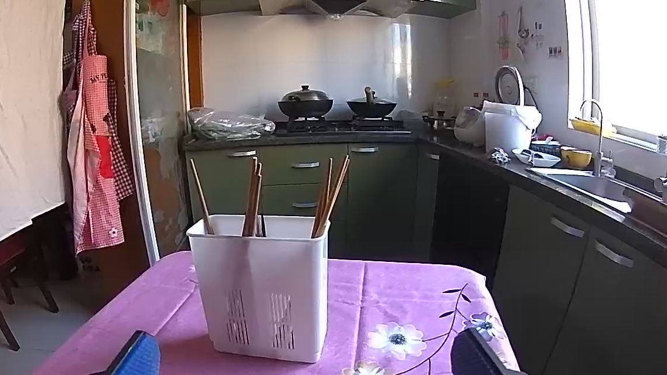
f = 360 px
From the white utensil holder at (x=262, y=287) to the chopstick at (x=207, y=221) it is 102 millimeters.
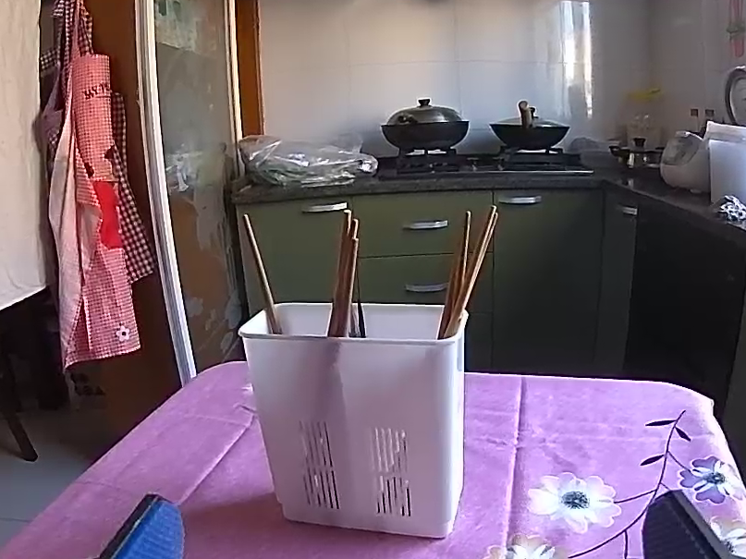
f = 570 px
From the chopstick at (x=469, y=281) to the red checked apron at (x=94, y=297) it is 1204 millimeters.
